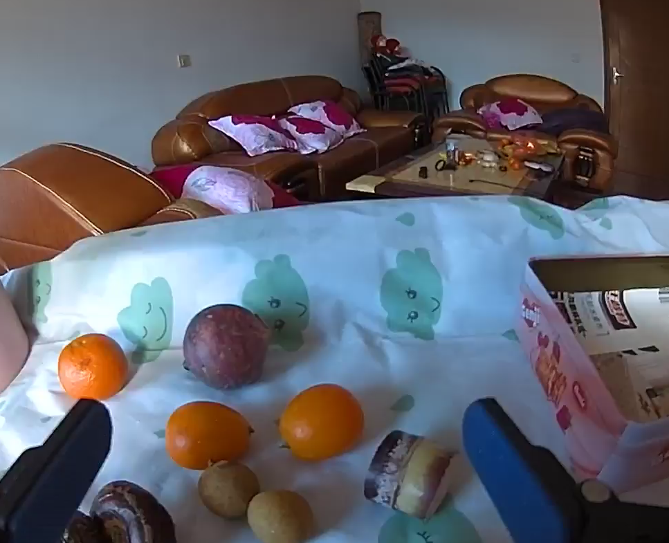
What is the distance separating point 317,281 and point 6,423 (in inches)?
9.05

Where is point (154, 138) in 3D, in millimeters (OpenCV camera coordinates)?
(-1101, -840, 2376)

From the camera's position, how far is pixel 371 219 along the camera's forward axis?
0.978 feet

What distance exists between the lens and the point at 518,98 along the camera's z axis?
3392 mm

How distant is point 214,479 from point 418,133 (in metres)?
3.584

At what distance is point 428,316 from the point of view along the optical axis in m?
0.282

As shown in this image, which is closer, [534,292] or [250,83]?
[534,292]

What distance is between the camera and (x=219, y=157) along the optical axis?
221.7cm

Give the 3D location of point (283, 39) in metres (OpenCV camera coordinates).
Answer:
(-0.380, -1.978, 3.195)

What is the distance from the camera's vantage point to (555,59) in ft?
11.030

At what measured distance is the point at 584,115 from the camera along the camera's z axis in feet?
9.637

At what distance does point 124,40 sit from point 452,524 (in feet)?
8.979

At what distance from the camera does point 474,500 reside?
16.0 centimetres

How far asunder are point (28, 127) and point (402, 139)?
2.584m

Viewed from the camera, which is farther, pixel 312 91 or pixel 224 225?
pixel 312 91

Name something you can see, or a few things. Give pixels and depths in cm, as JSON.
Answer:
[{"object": "cloth-covered table", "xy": [367, 257], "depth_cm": 28.3}, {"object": "purple passion fruit", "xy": [225, 346], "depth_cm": 21.7}, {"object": "tangerine", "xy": [92, 366], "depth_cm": 21.6}]

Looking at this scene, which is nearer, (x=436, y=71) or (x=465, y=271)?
(x=465, y=271)

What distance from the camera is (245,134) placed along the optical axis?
2281 millimetres
